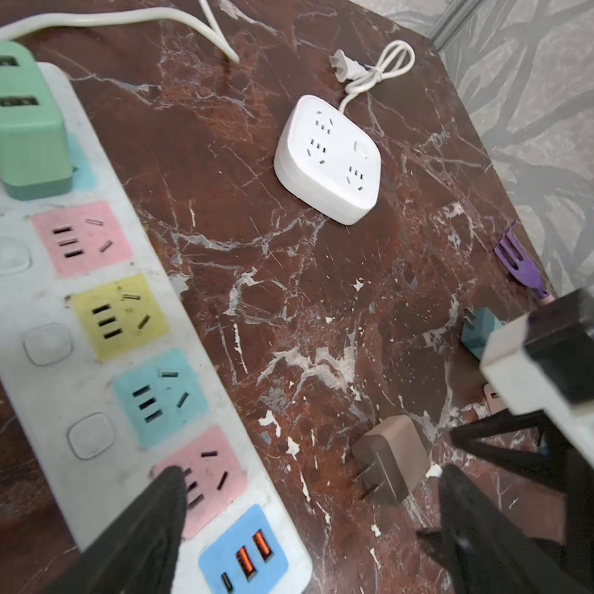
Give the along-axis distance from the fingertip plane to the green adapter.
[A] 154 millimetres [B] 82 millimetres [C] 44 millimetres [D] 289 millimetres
B
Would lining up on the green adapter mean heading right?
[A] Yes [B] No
B
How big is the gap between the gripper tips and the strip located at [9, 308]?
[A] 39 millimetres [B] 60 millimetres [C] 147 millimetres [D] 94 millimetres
C
